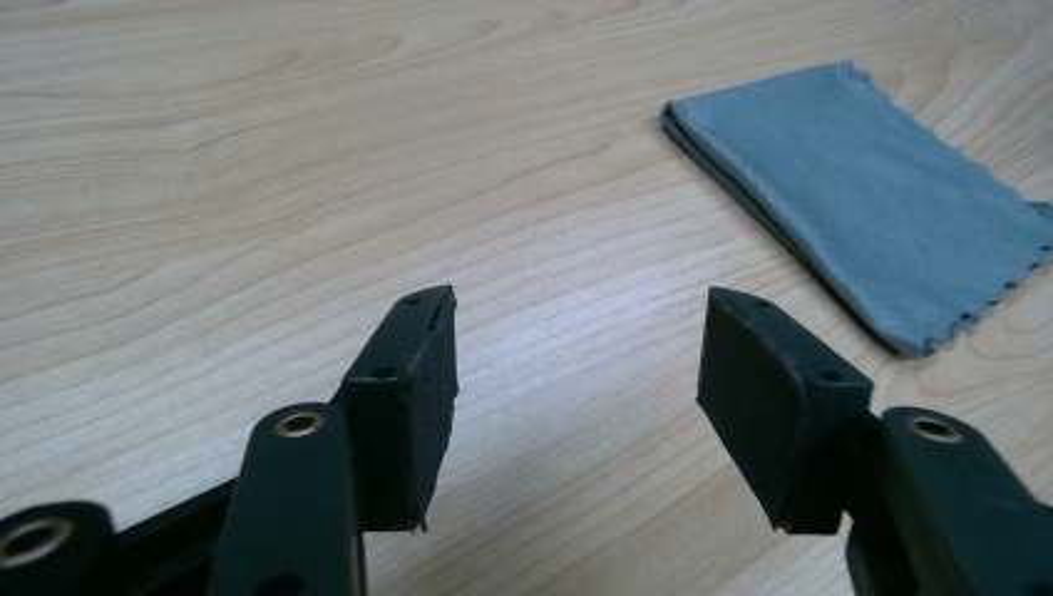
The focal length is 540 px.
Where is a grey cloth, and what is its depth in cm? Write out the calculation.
Pixel: (915, 234)
Endpoints: (767, 80), (995, 301)
Apparent span = sqrt((995 - 767)^2 + (301 - 80)^2) = 318 px
True span ≈ 12.4 cm
Distance = focal length * true span / apparent span = 540 * 12.4 / 318 = 21.1 cm
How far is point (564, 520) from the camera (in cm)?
12.6
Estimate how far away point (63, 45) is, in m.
0.20
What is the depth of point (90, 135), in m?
0.18
